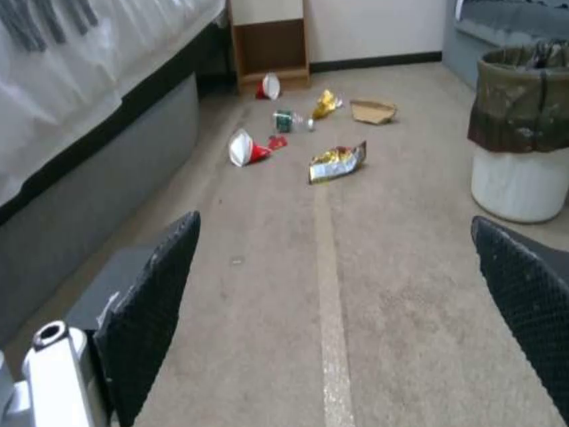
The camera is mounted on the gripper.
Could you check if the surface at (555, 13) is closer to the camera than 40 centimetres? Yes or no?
No
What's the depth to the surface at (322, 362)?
50.7 centimetres
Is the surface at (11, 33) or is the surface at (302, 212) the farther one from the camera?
The surface at (302, 212)
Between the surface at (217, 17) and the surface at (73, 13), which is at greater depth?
The surface at (217, 17)
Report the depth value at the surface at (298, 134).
125.1 centimetres
